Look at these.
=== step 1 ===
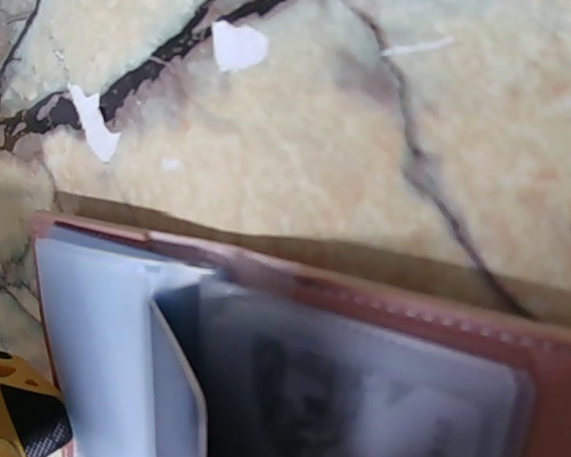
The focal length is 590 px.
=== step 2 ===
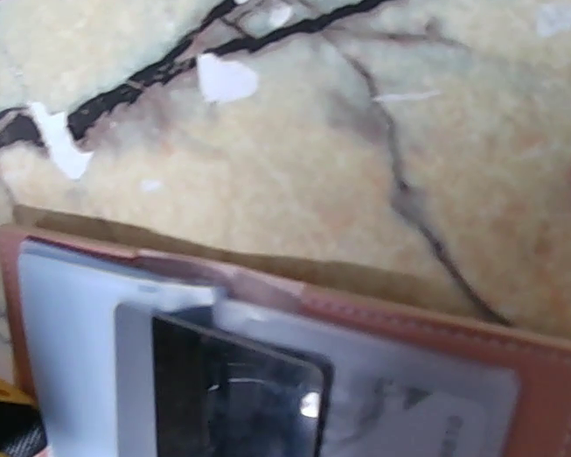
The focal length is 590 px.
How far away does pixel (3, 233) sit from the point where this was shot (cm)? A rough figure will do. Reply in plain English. Around 16 centimetres.
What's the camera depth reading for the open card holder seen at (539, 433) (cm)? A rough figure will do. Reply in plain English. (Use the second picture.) 9 centimetres.
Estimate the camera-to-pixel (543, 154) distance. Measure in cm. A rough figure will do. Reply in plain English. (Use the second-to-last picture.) 7 centimetres, roughly.
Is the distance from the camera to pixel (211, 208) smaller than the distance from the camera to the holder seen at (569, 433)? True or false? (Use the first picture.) False.
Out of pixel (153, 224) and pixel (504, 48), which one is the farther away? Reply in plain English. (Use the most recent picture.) Pixel (153, 224) is the farther one.
